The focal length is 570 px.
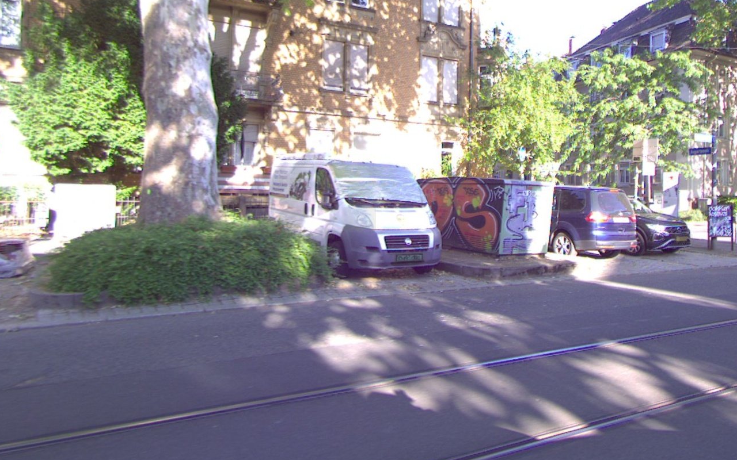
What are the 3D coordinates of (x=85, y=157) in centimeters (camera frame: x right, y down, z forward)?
(-807, -204, 1686)

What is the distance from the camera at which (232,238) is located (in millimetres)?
8722

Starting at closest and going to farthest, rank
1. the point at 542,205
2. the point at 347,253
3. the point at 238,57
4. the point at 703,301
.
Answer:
1. the point at 703,301
2. the point at 347,253
3. the point at 542,205
4. the point at 238,57

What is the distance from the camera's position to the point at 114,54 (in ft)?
52.1

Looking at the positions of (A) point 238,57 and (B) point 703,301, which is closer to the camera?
(B) point 703,301

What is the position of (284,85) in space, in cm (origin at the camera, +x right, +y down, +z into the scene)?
(-332, -549, 2244)

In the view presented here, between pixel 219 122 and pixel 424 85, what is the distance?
1141cm

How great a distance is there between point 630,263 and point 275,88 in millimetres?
14926

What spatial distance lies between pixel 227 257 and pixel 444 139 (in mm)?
22294

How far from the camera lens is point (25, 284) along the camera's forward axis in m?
8.70

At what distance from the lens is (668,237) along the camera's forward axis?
14.4 metres

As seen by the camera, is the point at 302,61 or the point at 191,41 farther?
the point at 302,61

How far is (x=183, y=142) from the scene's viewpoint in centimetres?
953

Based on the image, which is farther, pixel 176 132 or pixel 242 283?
pixel 176 132

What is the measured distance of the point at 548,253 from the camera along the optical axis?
39.5ft

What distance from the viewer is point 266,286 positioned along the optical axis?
8.77 meters

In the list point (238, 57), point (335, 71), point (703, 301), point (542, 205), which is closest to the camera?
point (703, 301)

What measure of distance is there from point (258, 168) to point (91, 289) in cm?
1289

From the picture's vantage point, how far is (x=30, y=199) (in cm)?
1611

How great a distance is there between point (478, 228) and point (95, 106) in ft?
34.9

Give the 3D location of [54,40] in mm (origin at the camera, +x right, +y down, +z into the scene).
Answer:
(-8278, -4839, 15410)

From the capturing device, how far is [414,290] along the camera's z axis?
9.22m

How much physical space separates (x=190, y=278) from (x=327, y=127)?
629 inches
